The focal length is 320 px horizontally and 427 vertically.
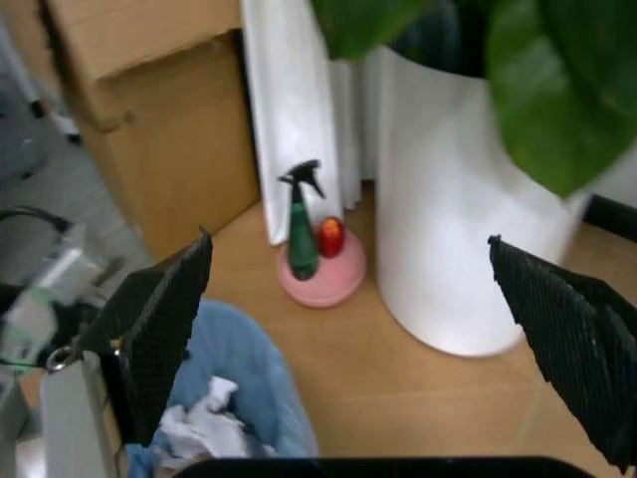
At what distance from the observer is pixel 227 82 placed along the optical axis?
2.616ft

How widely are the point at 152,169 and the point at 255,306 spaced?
33.8cm

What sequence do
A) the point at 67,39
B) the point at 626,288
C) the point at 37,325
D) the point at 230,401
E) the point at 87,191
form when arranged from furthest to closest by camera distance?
the point at 87,191 → the point at 626,288 → the point at 67,39 → the point at 230,401 → the point at 37,325

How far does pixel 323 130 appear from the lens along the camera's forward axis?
72.4 cm

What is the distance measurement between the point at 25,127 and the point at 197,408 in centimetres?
153.7

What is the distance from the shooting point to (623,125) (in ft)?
0.90

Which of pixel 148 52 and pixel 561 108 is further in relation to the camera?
pixel 148 52

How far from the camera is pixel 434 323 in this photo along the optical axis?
1.997 ft

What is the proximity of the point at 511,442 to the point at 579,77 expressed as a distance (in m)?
0.45

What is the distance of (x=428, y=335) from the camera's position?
2.070 feet

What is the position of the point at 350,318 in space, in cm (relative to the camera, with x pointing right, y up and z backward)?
(7.6, -12.8, -71.2)

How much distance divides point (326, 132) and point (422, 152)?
294mm

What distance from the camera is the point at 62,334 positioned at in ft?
0.99

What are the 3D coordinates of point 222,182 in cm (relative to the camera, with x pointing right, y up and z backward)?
(-26.0, 12.1, -88.4)

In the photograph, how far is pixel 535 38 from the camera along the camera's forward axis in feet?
0.96

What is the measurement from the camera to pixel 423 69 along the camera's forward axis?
0.43 m

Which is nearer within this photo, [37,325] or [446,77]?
[37,325]

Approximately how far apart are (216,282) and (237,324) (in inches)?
20.72

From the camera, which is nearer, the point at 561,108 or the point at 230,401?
the point at 561,108

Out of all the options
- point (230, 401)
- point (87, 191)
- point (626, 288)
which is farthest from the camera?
point (87, 191)

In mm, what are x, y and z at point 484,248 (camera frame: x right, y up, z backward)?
(255, -8, -486)

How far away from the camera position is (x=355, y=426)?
22.52 inches

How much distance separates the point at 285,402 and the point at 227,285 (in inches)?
23.03
